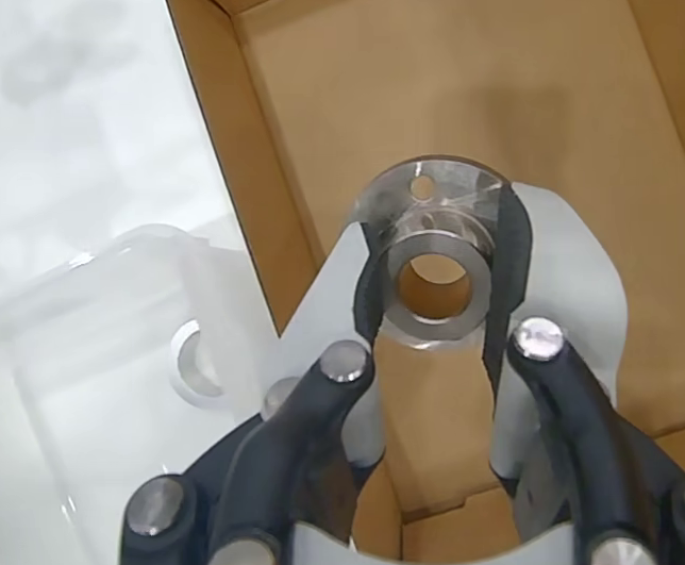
The scene depth at the spot at pixel <594, 487> is 66 millimetres.
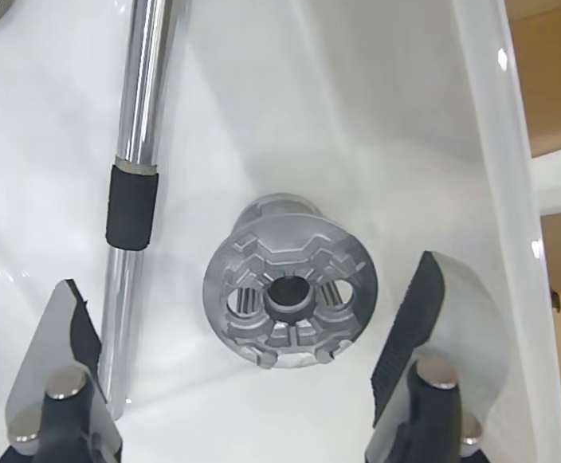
The scene depth at the spot at pixel <146, 48> is 142 millimetres.
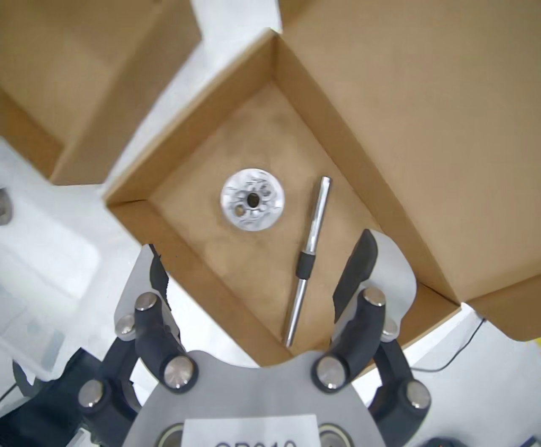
The scene depth at the slim metal rod at <308, 257> is 243 millimetres.
